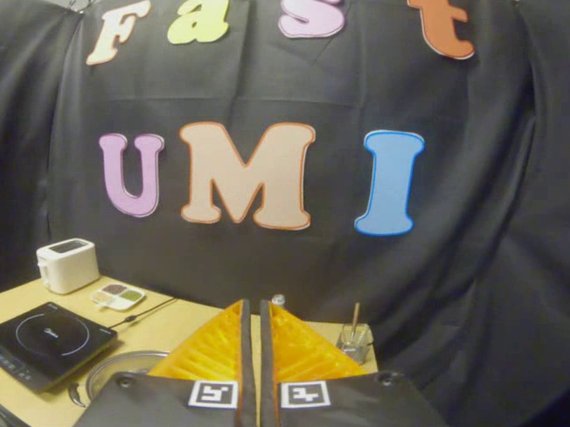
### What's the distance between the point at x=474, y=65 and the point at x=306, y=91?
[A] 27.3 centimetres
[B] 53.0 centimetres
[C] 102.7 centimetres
B

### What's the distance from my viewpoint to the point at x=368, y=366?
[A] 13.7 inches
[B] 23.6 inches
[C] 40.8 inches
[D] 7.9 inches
B

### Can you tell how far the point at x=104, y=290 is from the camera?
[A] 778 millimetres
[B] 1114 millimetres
A

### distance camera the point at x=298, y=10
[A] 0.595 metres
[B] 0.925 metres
A

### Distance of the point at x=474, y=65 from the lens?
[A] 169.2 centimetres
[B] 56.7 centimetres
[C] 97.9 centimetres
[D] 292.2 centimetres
B

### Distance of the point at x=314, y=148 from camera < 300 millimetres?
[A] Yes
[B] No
B

